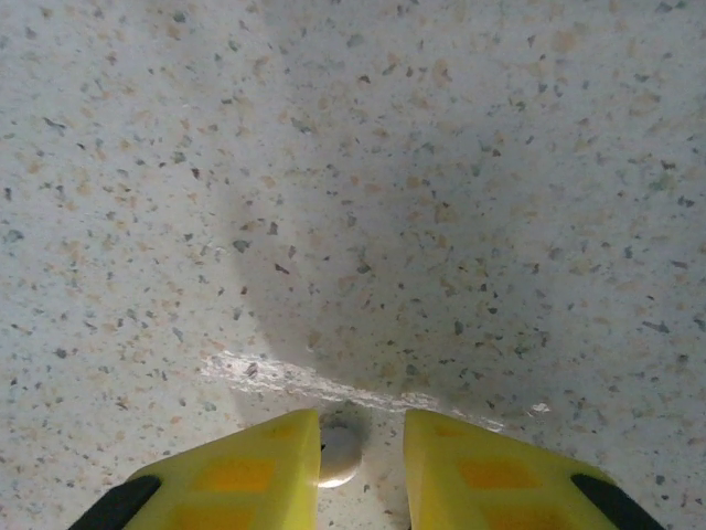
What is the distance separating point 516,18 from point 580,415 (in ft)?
0.29

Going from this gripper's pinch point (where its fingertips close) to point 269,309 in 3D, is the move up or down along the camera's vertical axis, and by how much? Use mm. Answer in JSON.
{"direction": "up", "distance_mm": 24}

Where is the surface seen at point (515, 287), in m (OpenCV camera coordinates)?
(0.036, 0.004, 0.097)

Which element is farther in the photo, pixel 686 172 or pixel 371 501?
pixel 371 501

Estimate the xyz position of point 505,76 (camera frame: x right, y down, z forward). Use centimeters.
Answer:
(3.1, -4.0, 8.8)

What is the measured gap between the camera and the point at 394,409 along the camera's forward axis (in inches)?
4.33

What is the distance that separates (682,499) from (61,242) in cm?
17.1

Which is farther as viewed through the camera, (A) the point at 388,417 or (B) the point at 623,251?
(A) the point at 388,417

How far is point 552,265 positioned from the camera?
3.72 inches

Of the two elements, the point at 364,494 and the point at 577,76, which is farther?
the point at 364,494

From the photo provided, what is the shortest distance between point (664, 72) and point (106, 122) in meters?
0.13

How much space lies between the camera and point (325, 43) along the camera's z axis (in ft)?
0.31

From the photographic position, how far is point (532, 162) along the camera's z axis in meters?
0.09

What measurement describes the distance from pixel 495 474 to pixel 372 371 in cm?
4.5

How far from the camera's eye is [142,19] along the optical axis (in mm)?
102

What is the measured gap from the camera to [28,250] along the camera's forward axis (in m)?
0.12

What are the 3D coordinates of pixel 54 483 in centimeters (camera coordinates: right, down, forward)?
(-10.0, 7.1, 14.2)

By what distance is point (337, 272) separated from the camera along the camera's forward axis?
0.10m

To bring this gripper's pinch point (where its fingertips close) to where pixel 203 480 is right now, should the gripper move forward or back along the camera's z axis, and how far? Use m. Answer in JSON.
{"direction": "back", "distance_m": 0.028}

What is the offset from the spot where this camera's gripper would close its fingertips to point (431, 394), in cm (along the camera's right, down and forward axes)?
(1.8, -0.4, 1.4)

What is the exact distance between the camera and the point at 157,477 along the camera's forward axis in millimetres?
63

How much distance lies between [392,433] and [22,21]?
0.462 ft

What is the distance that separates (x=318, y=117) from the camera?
3.87 inches

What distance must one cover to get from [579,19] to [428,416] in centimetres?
8.3

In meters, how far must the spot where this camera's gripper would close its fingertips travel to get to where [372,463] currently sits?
0.03
